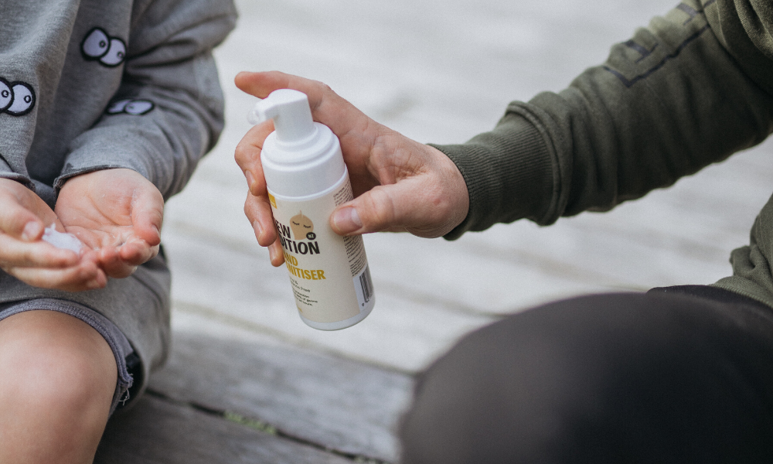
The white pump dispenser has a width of five centimetres.
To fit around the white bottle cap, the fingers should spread four centimetres.
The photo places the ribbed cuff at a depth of fifty-eight centimetres.
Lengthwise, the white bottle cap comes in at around six centimetres.
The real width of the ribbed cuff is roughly nine centimetres.
